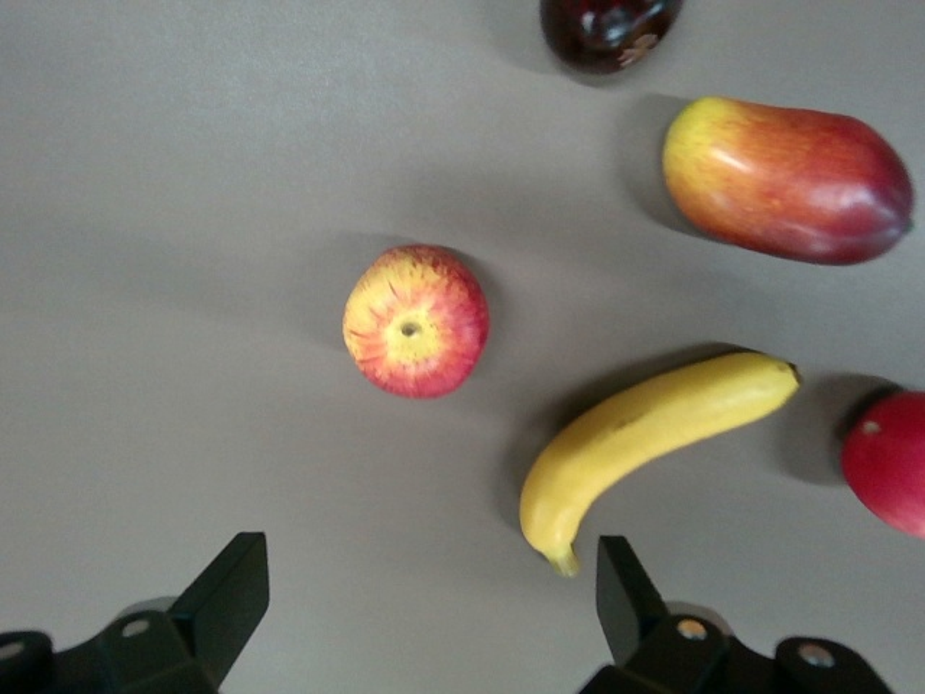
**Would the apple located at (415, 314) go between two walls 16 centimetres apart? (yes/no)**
yes

